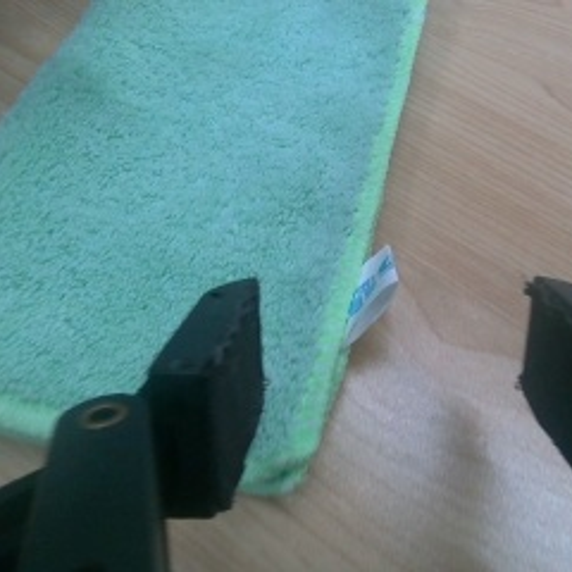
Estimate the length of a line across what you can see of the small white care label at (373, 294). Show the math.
Physical size ~ 2.4 cm
Edges: (360, 334), (389, 248)
Size in the image = sqrt((389 - 360)**2 + (334 - 248)**2) = 91 px
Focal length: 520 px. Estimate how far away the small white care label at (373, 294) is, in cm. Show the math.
Distance = focal length * physical size / size in the image = 520 * 2.4 / 91 = 13.7 cm
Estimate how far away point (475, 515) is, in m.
0.123
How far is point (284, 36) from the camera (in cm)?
19.5
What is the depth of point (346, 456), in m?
0.130
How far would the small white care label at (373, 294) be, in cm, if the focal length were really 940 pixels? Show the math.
Distance = focal length * physical size / size in the image = 940 * 2.4 / 91 = 24.8 cm
